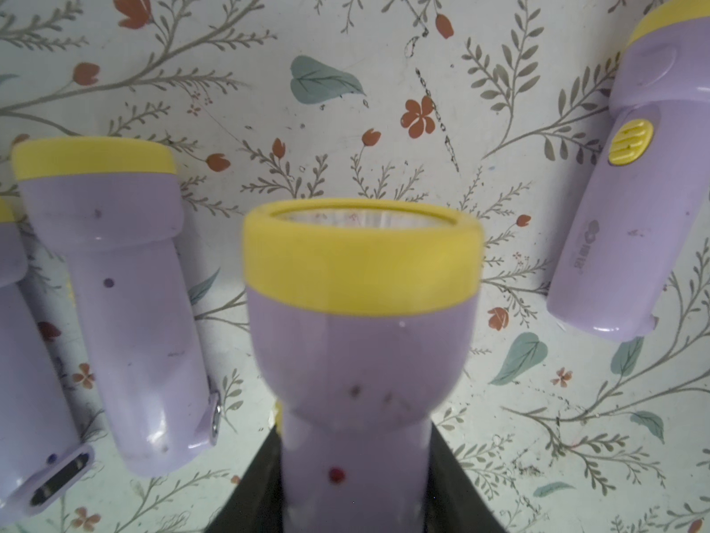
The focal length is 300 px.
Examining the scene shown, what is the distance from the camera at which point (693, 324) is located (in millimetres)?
149

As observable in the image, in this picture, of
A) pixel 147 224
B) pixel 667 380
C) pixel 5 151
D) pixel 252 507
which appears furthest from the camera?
pixel 667 380

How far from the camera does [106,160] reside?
93 millimetres

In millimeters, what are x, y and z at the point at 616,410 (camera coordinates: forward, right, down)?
(155, 137, 71)

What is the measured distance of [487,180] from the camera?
135 mm

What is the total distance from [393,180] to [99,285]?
0.116 metres

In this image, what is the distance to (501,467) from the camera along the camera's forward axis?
15.9 cm

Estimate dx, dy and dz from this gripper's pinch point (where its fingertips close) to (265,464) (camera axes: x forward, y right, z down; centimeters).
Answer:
(-2.2, -2.3, -0.4)

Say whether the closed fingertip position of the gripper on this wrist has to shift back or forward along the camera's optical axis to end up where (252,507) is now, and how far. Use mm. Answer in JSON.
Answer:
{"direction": "back", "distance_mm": 34}

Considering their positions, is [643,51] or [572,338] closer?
[643,51]

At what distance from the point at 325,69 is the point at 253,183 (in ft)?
0.178

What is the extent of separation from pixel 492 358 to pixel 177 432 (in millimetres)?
143

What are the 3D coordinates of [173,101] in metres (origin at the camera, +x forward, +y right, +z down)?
(0.125, -0.076, -0.065)

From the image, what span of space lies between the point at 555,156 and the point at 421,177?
0.062 m

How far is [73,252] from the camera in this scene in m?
0.097

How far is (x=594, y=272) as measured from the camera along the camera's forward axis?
12.0cm

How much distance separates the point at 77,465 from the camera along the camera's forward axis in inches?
5.27

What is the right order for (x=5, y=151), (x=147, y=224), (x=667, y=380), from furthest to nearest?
(x=667, y=380)
(x=5, y=151)
(x=147, y=224)

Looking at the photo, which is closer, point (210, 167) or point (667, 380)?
point (210, 167)

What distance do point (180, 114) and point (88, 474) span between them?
170mm

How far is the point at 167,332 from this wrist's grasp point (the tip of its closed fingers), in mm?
80

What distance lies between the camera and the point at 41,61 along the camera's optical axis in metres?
0.121

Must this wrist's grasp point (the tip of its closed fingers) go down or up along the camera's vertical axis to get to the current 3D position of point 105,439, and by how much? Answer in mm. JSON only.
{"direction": "down", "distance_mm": 30}

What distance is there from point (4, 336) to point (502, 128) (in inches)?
8.65

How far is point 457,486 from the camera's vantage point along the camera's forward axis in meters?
0.065

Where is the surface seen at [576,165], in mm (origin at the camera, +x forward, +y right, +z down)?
(135, 102, -43)
